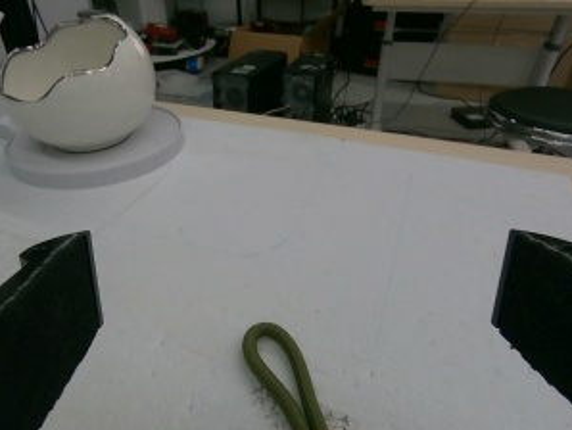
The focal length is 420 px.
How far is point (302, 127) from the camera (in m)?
0.471
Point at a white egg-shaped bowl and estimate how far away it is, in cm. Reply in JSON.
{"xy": [73, 81], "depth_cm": 31.7}
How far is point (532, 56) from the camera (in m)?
1.628
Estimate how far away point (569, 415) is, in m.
0.187
